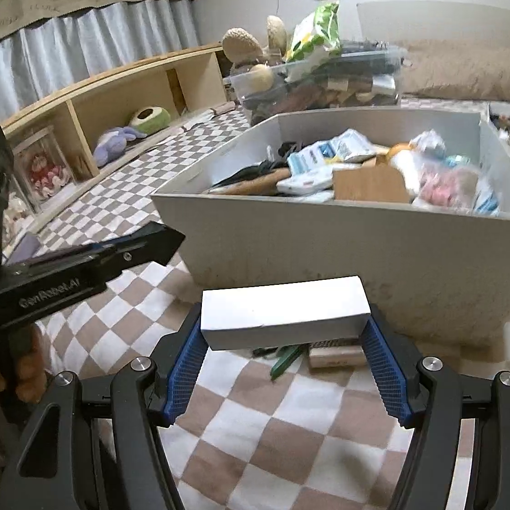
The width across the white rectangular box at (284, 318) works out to 24 mm.
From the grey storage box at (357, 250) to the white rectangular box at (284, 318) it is 83 mm.
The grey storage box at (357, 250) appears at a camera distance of 165 mm.
